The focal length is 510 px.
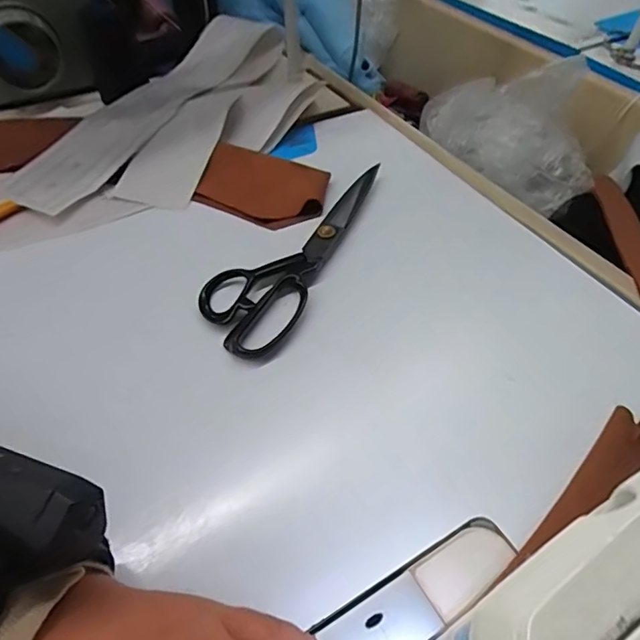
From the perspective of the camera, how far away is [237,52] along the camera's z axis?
0.671m

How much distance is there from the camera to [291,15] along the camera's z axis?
0.603 m

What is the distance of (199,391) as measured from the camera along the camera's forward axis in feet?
1.808

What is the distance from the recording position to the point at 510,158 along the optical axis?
1.995 ft

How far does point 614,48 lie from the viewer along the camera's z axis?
797 millimetres

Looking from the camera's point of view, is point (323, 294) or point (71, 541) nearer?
point (71, 541)

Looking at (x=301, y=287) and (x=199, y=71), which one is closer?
(x=301, y=287)

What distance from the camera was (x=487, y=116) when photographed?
2.132 ft

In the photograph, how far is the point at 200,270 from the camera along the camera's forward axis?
51.2cm

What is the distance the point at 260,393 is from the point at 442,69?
0.764m

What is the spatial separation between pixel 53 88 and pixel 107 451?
0.436 metres

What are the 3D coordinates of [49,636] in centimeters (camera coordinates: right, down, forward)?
(-11.2, 13.1, 21.0)

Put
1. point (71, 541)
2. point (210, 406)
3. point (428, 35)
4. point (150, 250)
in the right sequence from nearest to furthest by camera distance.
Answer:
point (71, 541)
point (150, 250)
point (210, 406)
point (428, 35)

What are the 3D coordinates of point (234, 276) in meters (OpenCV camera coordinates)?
(-0.073, -0.037, 0.433)

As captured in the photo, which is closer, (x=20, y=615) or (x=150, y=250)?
(x=20, y=615)

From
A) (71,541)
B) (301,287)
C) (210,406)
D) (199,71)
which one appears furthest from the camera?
(199,71)

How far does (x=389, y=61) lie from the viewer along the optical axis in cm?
108.9

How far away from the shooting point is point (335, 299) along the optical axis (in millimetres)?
533

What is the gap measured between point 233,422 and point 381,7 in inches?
34.63

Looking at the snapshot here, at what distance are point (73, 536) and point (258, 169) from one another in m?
0.398

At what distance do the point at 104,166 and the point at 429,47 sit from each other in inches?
29.25

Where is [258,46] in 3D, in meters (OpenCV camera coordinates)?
(-0.082, -0.363, 0.673)

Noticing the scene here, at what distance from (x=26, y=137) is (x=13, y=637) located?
53.1 centimetres
